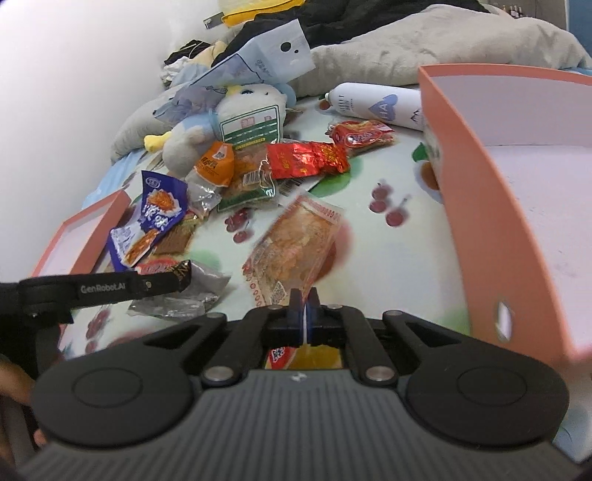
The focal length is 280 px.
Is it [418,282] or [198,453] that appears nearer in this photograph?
[198,453]

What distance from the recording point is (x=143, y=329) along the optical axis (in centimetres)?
25.6

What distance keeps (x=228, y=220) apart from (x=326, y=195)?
5.16 inches

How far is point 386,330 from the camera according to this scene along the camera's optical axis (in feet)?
0.282

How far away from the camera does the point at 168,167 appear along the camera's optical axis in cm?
40.6

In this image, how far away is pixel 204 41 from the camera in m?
1.641

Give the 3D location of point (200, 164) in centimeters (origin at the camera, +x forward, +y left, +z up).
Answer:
(37.6, 14.7, 9.6)

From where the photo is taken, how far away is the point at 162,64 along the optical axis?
4.877 ft

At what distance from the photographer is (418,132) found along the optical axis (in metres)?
0.355

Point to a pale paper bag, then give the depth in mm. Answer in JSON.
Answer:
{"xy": [266, 59], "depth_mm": 384}

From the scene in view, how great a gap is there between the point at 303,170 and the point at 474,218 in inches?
8.65

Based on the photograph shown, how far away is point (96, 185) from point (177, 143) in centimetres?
106.2

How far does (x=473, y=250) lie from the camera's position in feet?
0.530

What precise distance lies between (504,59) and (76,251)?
0.985m

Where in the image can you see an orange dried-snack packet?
(292, 245)

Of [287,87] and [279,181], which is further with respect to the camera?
[287,87]

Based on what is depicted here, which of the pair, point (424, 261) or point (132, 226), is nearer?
point (424, 261)

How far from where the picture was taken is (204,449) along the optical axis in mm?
33

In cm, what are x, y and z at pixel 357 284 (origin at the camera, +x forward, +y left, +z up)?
(23.0, -4.8, -4.7)
